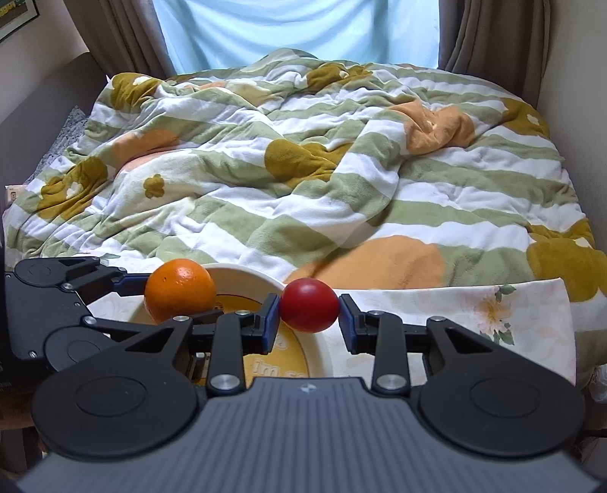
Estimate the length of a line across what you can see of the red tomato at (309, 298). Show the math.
Real size ≈ 2.7 cm
Opposite edges: (309, 278), (309, 332)
Size in pixels = 332 - 278 = 54 px
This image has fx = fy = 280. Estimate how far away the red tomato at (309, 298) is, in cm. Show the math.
Depth = focal length · real size / size in pixels = 280 · 2.7 / 54 = 14.0 cm
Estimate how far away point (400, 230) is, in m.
0.47
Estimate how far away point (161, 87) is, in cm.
75.5
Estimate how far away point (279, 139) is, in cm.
59.9
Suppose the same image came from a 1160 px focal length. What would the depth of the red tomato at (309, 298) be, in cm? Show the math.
Depth = focal length · real size / size in pixels = 1160 · 2.7 / 54 = 58.0 cm
